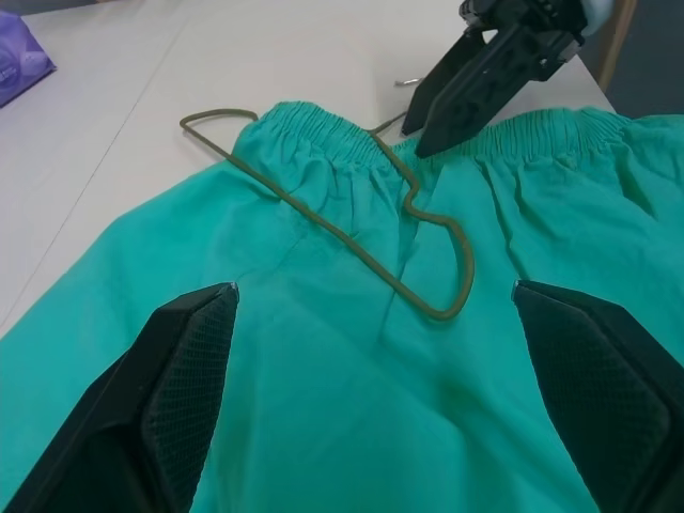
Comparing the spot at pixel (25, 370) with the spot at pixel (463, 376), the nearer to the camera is the spot at pixel (463, 376).
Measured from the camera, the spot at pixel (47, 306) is 214 millimetres away.
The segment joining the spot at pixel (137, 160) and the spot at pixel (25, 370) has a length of 175 millimetres.
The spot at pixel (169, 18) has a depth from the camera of 514 millimetres.
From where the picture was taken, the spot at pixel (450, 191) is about 221 millimetres away.
